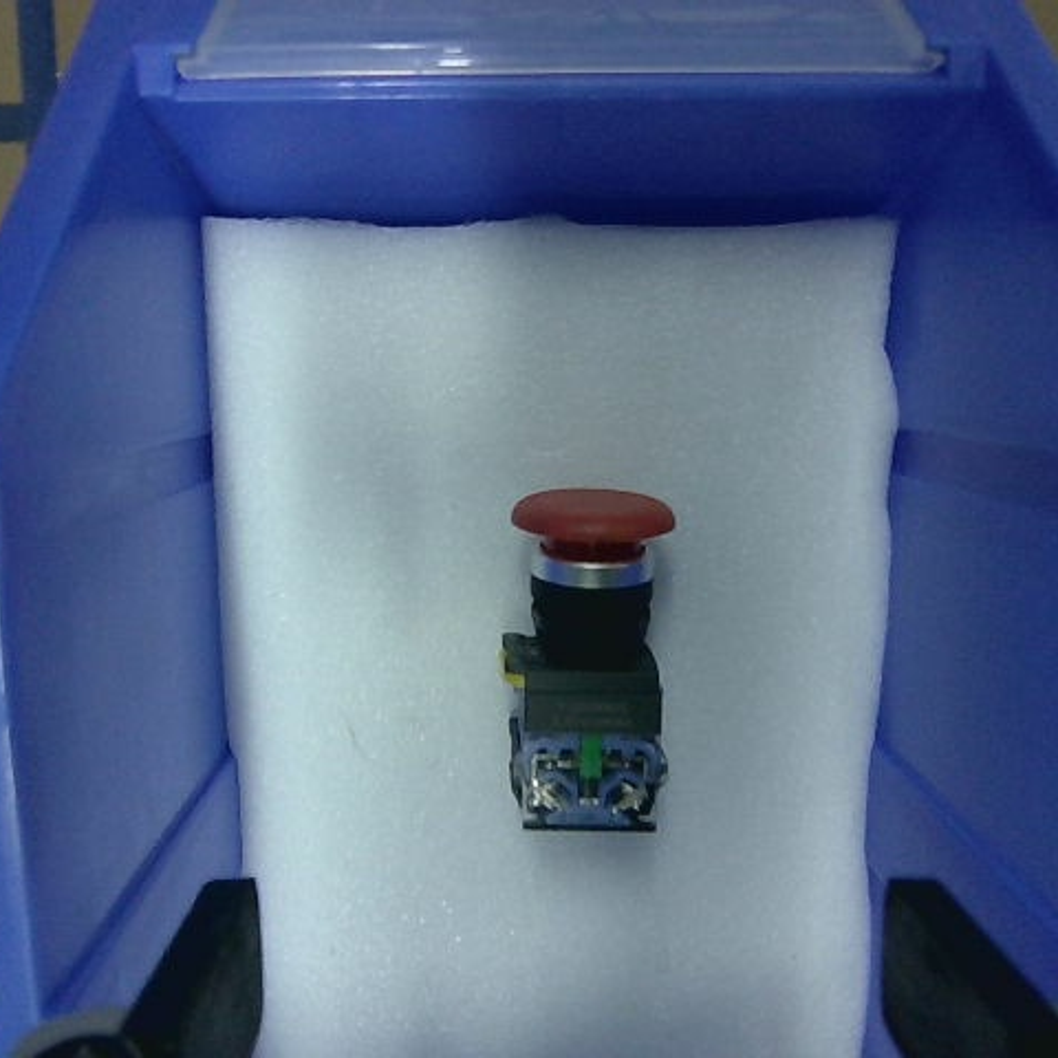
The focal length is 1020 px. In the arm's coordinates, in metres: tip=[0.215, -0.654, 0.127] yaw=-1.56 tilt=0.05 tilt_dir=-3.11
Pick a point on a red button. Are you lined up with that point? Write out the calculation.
Red button: at (591, 664)
Spot straight below the gripper: (554, 721)
Gap right in the picture ~ 0.009 m
Gap up in the picture ~ 0.013 m
Picture right, in the arm's axes = (cos(yaw), sin(yaw)) = (cos(-1.56), sin(-1.56)) = (0.011, -1.000)
Picture up, in the arm's axes = (-sin(yaw), cos(yaw)) = (1.000, 0.011)
Move = gap right * picture right + gap up * picture up = 0.009 * (0.011, -1.000) + 0.013 * (1.000, 0.011) = (0.013, -0.009) m
Goal = tip + move = (0.215, -0.654) + (0.013, -0.009) = (0.228, -0.663) m
Length of the move = sqrt(0.013**2 + (-0.009)**2) = 0.016 m
Lined up (within 0.02 m)? 0.016 < 0.02, so yes
